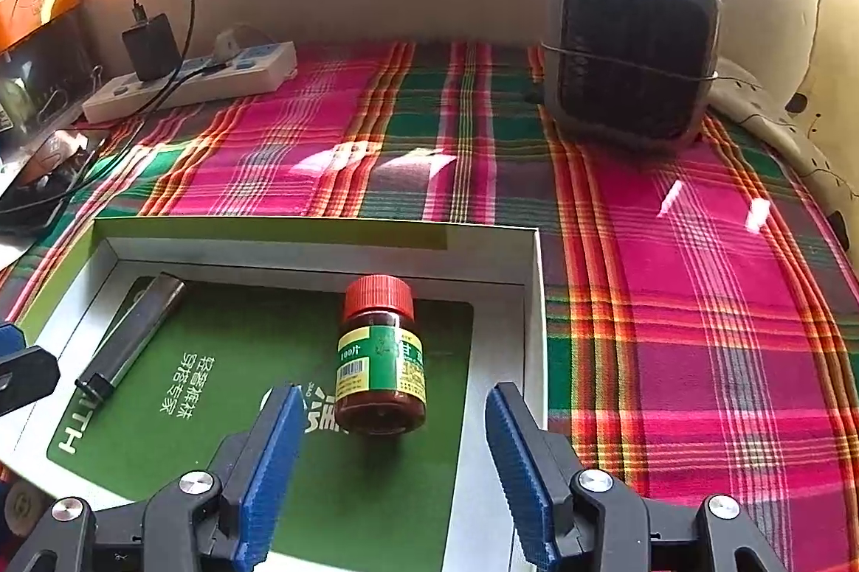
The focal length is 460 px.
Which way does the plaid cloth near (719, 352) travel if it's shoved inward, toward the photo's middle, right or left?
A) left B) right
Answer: A) left
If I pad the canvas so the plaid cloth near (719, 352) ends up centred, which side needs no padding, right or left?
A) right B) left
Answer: B) left
